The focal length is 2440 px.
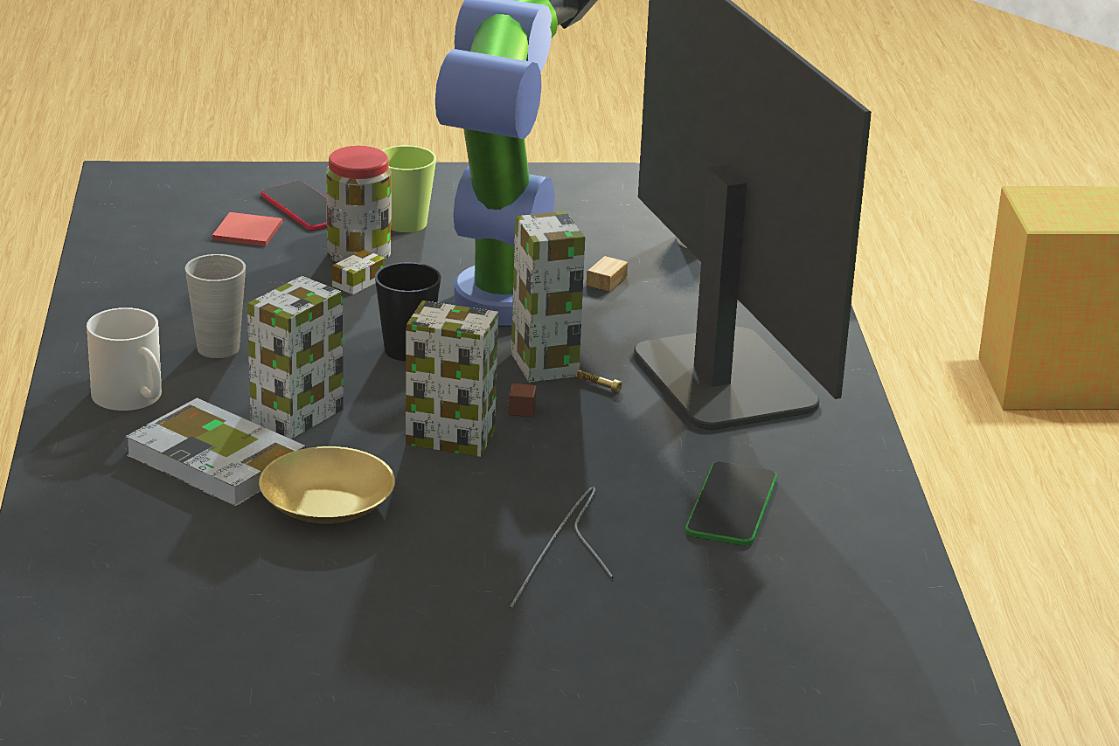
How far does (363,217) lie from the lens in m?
3.217

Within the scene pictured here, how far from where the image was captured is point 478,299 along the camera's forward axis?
3.116 m

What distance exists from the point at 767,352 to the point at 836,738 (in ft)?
2.552

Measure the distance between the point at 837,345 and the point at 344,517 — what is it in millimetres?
576

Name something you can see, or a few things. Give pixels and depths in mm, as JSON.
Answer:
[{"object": "box", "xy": [451, 377], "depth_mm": 2799}]

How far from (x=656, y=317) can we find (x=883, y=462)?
0.433 m

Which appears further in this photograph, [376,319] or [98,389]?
[376,319]

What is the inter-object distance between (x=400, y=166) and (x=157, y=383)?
64.6cm

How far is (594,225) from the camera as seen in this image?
340.0 centimetres

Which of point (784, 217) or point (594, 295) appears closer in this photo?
point (784, 217)

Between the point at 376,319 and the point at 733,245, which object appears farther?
the point at 376,319

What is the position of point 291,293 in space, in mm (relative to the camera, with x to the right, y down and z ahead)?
(-312, -92, 2838)

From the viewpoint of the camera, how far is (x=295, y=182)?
11.392 feet

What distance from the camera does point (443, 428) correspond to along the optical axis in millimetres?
2834

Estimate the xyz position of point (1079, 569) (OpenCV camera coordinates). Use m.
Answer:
(0.865, 0.328, 4.063)

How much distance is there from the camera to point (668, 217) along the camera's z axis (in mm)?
3105

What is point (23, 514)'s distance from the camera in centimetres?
269.8

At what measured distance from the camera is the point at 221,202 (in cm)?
342.4
